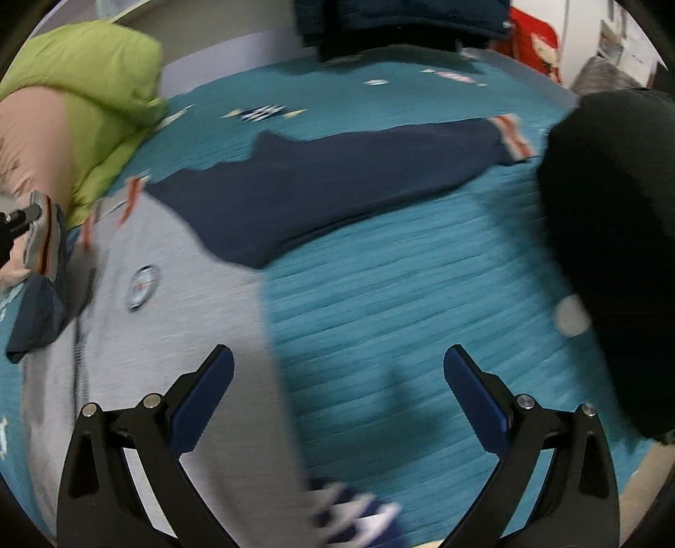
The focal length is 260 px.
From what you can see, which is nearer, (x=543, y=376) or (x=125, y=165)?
(x=543, y=376)

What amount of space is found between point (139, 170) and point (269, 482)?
0.514 m

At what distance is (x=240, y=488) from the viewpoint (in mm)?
122

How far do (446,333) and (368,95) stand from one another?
0.452 m

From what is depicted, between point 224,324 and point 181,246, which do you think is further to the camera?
point 181,246

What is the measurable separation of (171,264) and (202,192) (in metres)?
0.106

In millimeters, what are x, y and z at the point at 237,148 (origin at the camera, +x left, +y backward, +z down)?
(148, -332, -186)

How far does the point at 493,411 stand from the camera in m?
0.063

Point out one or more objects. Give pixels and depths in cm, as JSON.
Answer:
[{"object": "grey jacket", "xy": [177, 337], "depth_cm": 18.3}, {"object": "teal quilt", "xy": [401, 295], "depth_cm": 19.5}]

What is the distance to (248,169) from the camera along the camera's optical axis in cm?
29.1

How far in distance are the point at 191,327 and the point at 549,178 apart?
1.094 feet

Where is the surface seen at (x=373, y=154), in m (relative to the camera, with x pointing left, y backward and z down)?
(-0.043, -0.287, -0.144)

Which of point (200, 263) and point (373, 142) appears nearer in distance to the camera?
point (200, 263)

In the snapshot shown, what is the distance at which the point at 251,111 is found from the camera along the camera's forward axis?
0.407m

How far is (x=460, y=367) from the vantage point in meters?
0.092

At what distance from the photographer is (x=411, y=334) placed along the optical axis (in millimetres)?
179

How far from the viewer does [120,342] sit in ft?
0.594

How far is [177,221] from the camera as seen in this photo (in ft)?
0.847
